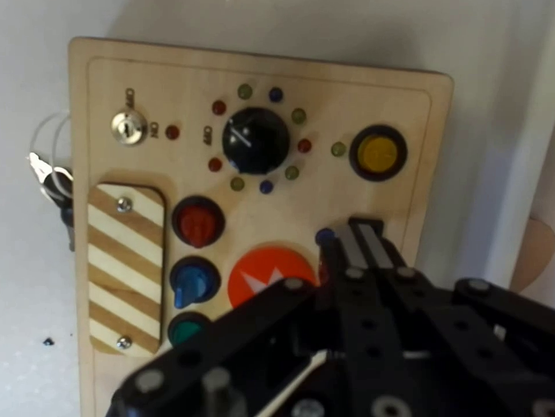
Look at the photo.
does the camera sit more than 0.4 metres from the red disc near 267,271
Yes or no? No.
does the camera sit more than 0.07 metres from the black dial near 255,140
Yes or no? Yes.
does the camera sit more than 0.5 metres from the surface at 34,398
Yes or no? No.
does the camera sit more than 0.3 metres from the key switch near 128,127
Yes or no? No.
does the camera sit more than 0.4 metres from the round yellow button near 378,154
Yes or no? No.
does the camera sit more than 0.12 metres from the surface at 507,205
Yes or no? Yes.
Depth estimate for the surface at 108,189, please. 0.175 metres.
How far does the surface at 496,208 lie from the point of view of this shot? 0.185 metres.
